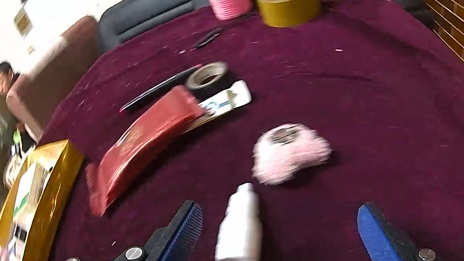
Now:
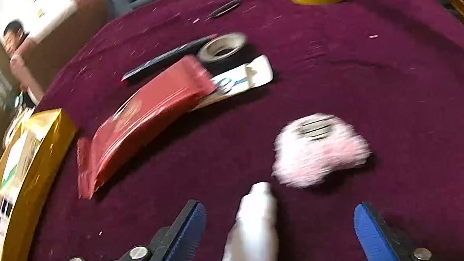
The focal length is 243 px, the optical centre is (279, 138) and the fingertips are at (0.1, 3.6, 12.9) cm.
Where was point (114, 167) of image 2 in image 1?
[122, 186]
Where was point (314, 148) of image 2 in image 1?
[284, 150]
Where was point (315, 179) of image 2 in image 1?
[286, 175]
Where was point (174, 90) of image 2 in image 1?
[169, 116]
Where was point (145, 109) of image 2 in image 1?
[146, 134]
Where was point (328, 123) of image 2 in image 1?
[295, 129]
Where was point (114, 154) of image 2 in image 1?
[121, 175]
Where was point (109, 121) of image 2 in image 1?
[114, 147]
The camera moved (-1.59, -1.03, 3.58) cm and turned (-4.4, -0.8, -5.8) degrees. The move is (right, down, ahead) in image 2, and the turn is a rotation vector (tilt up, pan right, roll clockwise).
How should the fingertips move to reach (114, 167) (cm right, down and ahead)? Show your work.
In image 1: (122, 186)
Lens distortion: large, but it has little effect on this depth
Without the rotation = (122, 186) rotated by (4.4, 0.8, 5.8) degrees = (125, 151)
Shift in y = 151 − 167 = -16 px
Pixels from centre = 151 − 138 = 13 px
Depth = (focal length × move down − pixels from centre × move ahead) / shift = (243 × (-1.03) − 13 × 3.58) / (-16) = (-250.29 − 46.54) / (-16) = -296.83 / (-16) = 18.6 cm
Right of the camera ≈ -15.3 cm
Down from the camera ≈ 2.6 cm
Offset = (right, down, depth) − fingertips = (-15.3, 2.6, 18.6) − (0.1, 3.6, 12.9) = (-15.4, -1.0, 5.7) cm
Between the fingers? no
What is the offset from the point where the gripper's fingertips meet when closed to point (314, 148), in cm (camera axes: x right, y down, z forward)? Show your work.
In image 1: (284, 150)
Lens distortion: small
Without the rotation = (284, 150) rotated by (4.4, 0.8, 5.8) degrees = (287, 132)
Shift in x = 287 − 314 = -27 px
Pixels from centre = 287 − 279 = 8 px
Depth = (focal length × move right − pixels from centre × move ahead) / shift = (243 × (-1.59) − 8 × 3.58) / (-27) = (-386.37 − 28.64) / (-27) = -415.01 / (-27) = 15.4 cm
Right of the camera = (x − centre x) × depth / focal length = (314 − 279) × 15.4 / 243 = 2.2 cm
Down from the camera = (y − centre y) × depth / focal length = (148 − 138) × 15.4 / 243 = 0.6 cm
Offset = (right, down, depth) − fingertips = (2.2, 0.6, 15.4) − (0.1, 3.6, 12.9) = (2.1, -3.0, 2.5) cm
Between the fingers? no
